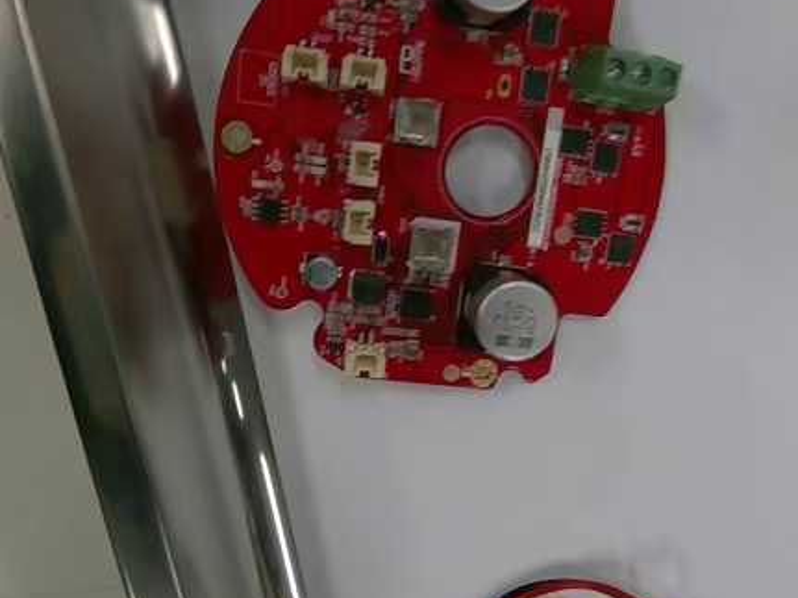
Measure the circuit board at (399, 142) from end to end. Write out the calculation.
Real size ~ 9.1 cm
Edge pixels: (216, 111), (660, 188)
Apparent size = sqrt((660 - 216)**2 + (188 - 111)**2) = 451 px
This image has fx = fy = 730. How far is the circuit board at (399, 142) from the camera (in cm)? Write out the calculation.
Depth = focal length * real size / apparent size = 730 * 9.1 / 451 = 14.7 cm
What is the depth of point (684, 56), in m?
0.148
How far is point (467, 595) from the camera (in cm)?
17.7
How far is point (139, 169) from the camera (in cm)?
14.3
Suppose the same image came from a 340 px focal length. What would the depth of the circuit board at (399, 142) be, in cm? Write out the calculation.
Depth = focal length * real size / apparent size = 340 * 9.1 / 451 = 6.9 cm
